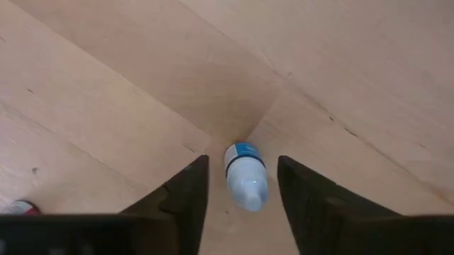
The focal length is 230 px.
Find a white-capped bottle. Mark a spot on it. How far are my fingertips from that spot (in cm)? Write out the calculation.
Where the fingertips would meet: at (249, 167), depth: about 10.9 cm
White-capped bottle: at (246, 174), depth: about 9.0 cm
Forward = object depth - fingertip depth = 9.0 - 10.9 = -1.9 cm
Right of the fingertips: about -0.3 cm
Down from the fingertips: about 0.0 cm
Distance = sqrt(forward^2 + right^2 + down^2) = sqrt((-1.9)^2 + (-0.3)^2 + 0.0^2) = 1.9 cm
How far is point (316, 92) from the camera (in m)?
0.116
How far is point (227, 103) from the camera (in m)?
0.118
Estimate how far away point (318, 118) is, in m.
0.118
